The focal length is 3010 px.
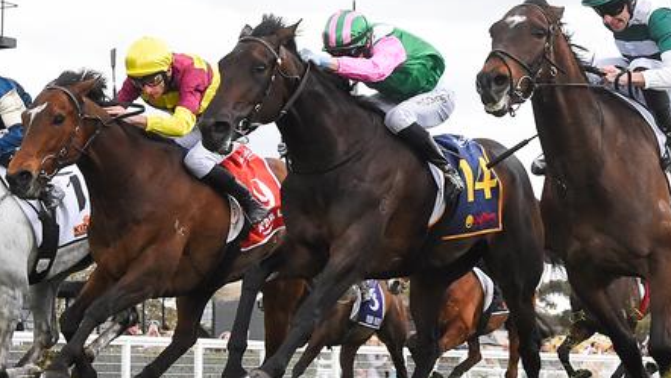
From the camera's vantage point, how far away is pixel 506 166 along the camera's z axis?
19.1 meters

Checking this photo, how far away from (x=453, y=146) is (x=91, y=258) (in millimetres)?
3175

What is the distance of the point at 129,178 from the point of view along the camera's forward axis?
1741cm

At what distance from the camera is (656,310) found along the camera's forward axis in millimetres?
15871

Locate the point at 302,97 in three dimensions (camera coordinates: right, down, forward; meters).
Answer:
(-0.18, -0.50, 16.41)

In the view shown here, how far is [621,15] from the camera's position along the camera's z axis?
17390mm

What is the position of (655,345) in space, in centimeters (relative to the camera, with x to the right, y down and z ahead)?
(170, 83, 1603)

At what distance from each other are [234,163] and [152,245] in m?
2.14

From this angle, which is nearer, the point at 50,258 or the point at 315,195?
the point at 315,195

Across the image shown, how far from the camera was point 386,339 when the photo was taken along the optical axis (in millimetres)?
32062

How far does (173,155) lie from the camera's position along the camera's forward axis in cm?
1813

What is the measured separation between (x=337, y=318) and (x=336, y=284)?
1316 centimetres

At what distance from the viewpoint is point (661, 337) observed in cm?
1602

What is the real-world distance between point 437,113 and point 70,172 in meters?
3.73

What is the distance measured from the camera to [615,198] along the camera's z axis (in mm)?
16193

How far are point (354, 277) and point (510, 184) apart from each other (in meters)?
3.33

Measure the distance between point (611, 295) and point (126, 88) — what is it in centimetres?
334

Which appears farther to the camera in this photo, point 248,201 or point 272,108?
point 248,201

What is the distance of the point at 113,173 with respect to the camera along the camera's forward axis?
56.9 feet

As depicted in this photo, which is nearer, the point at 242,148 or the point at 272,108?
the point at 272,108

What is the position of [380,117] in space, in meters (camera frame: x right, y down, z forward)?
(0.25, -0.40, 17.09)
